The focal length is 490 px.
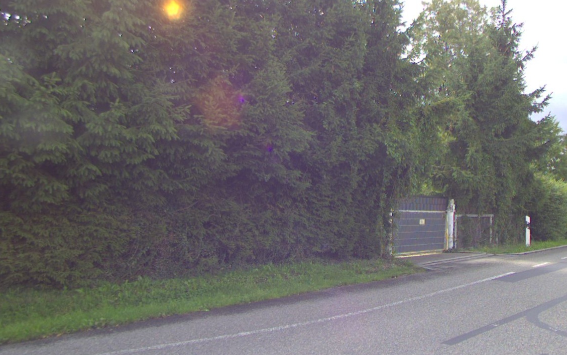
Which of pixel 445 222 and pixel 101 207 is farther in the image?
pixel 445 222

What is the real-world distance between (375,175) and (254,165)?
4177 mm

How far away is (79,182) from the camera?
7.61m

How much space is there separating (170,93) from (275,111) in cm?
242

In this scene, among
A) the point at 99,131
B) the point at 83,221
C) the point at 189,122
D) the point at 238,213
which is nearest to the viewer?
the point at 99,131

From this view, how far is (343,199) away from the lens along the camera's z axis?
12.5 meters

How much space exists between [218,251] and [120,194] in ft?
8.31

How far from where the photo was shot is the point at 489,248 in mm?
15892

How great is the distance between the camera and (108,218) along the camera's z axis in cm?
827

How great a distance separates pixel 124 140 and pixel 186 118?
5.83 ft

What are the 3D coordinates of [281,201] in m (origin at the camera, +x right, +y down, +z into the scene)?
(-0.03, 0.54, 11.42)

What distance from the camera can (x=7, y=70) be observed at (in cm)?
670

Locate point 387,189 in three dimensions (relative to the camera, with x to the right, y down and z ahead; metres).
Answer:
(2.86, 0.32, 13.41)

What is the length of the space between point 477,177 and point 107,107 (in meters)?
13.4

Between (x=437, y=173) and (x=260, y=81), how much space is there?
10079 mm

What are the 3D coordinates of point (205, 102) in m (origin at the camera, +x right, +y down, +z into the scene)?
(-1.25, -1.16, 8.05)

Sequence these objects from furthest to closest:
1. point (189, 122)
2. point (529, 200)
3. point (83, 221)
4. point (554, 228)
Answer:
point (554, 228) > point (529, 200) > point (189, 122) > point (83, 221)

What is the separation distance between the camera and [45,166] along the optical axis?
748 cm

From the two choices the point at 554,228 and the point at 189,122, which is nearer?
the point at 189,122

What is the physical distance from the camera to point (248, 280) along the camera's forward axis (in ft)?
31.2

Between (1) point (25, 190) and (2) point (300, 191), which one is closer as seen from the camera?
(1) point (25, 190)

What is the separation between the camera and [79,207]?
314 inches

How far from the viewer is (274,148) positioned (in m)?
9.43
